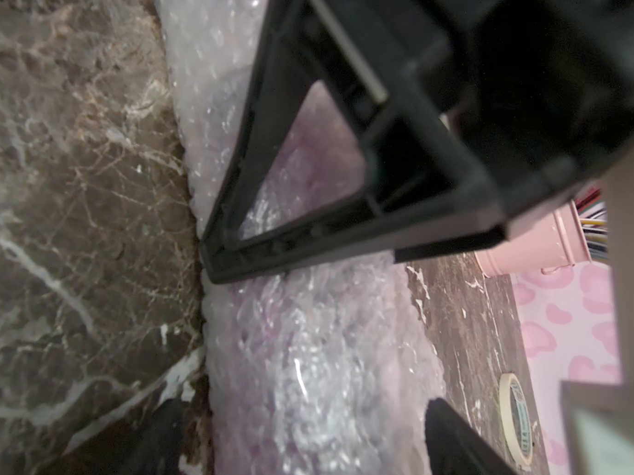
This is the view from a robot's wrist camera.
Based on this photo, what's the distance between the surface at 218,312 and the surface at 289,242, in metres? ~0.047 m
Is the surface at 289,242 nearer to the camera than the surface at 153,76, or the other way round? the surface at 289,242
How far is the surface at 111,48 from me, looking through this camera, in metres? ~0.115 m
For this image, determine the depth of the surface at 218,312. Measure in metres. ~0.107 m
